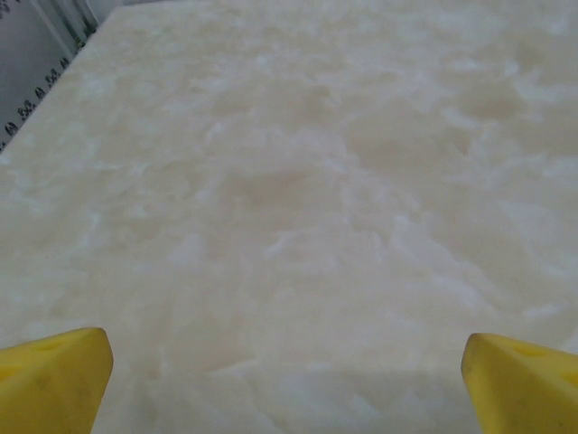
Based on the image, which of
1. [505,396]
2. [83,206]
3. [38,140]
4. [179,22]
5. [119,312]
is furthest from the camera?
[179,22]

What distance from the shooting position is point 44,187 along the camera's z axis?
24.2cm

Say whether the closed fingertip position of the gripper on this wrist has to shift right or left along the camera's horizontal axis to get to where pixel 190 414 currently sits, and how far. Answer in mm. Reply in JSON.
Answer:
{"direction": "left", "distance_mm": 39}

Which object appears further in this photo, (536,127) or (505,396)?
(536,127)

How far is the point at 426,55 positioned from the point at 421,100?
0.175ft

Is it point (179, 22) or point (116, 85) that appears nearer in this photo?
point (116, 85)

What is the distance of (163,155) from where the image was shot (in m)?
0.242

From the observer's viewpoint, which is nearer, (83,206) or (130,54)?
(83,206)

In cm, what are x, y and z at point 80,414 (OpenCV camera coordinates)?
(-4.8, 4.6, 8.3)

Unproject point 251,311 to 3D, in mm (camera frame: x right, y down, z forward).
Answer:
(-15, 43, 166)

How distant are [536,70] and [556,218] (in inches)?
4.82

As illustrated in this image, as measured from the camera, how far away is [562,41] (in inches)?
9.65

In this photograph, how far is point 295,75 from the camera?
27.2 centimetres

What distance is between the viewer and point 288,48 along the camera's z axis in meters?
0.297

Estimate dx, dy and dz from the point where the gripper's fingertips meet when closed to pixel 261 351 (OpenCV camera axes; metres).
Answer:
(-0.010, 0.023, 0.061)

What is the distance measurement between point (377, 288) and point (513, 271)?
0.200ft

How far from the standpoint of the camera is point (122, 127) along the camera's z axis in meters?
0.269

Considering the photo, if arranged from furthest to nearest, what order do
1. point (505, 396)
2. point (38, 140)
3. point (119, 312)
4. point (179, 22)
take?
point (179, 22), point (38, 140), point (119, 312), point (505, 396)

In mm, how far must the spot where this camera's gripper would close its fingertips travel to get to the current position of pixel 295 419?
62

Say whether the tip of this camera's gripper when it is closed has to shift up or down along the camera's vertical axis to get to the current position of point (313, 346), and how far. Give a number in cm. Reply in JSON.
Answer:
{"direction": "down", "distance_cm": 2.0}

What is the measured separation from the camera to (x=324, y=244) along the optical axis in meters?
0.181

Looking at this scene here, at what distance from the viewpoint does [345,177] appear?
0.205 metres

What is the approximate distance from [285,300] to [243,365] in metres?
0.034

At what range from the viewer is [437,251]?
0.169 m

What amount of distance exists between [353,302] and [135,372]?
4.04 inches

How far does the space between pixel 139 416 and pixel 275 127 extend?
7.09 inches

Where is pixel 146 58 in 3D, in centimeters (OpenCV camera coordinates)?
(-12.7, -15.0, 32.8)
